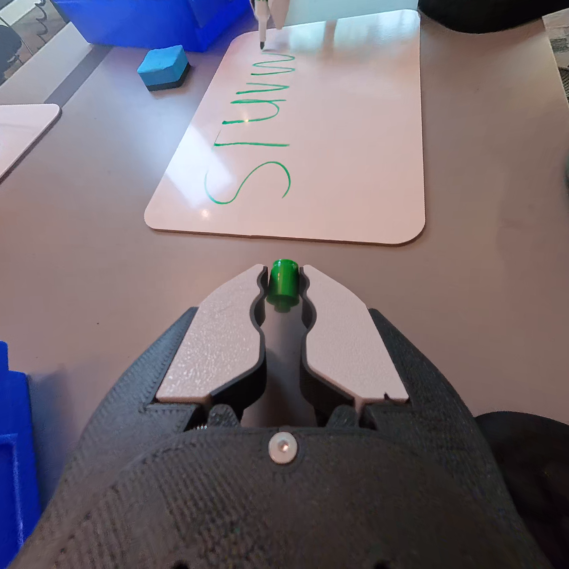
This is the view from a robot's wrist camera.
distance the green cap at [282, 284] and the surface at [263, 74]
I need it in inches.
=> 11.3
How much farther off is the surface at [9, 273] than the surface at [240, 247] (inches)?
=> 1.2
In this picture, how far from the camera is the green cap at [282, 284] (inches)?
=> 4.9
What is the distance between the camera and the surface at [182, 471] (inches)?
=> 1.8
